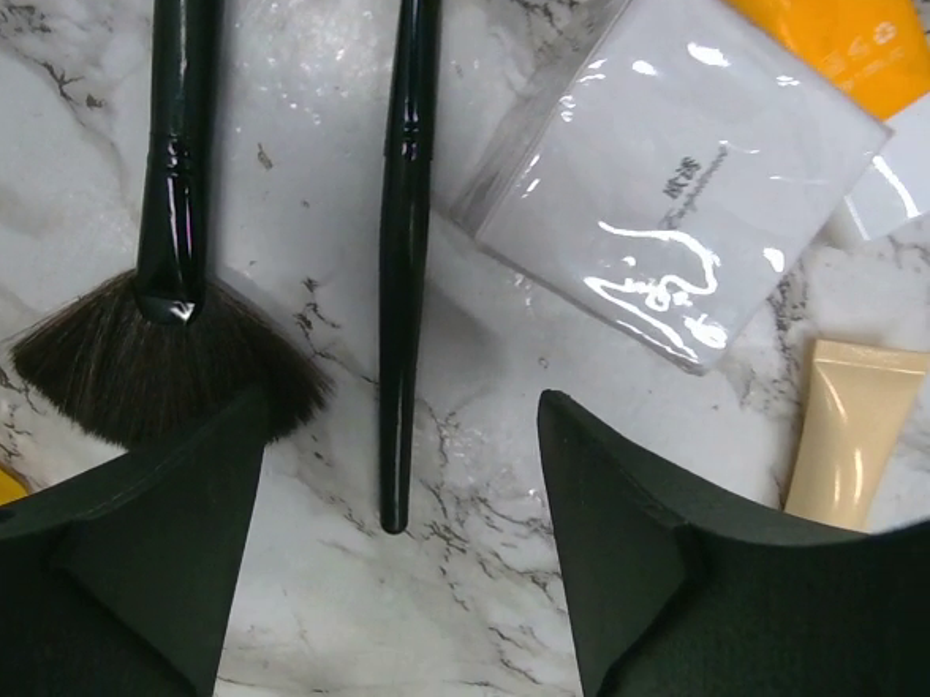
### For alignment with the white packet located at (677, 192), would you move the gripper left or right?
Right

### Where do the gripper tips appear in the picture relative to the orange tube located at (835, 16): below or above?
Below

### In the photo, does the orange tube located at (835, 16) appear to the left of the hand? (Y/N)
N

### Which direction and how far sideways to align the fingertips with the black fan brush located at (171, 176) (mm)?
Left: 52 mm

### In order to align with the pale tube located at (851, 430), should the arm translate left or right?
Right

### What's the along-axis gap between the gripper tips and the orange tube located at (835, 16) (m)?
0.054 m

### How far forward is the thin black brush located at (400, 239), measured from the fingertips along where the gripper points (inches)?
1.3 in

